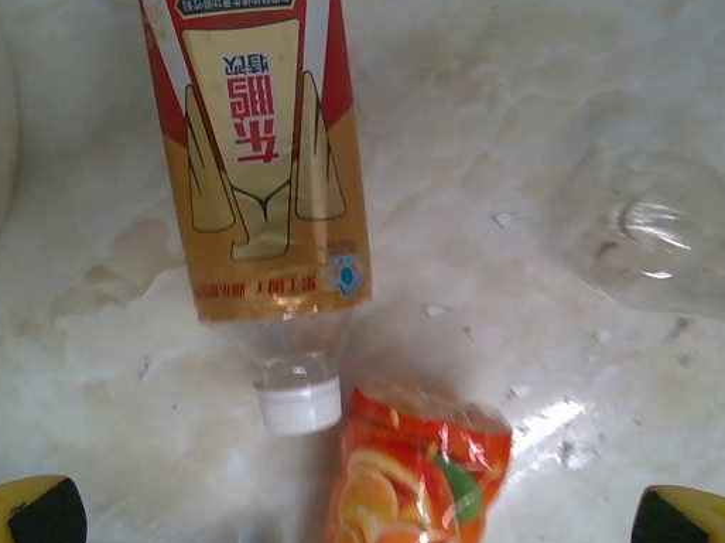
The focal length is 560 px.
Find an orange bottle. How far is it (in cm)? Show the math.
Position in the image: (424, 456)
Edges: (331, 507), (480, 541)
Span in the image = sqrt((480 - 331)**2 + (541 - 507)**2) = 153 px
True span ~ 5.5 cm
Distance from the camera = focal length * true span / span in the image = 560 * 5.5 / 153 = 20.1 cm
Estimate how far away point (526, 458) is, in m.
0.256
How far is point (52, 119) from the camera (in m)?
0.223
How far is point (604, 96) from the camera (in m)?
0.251
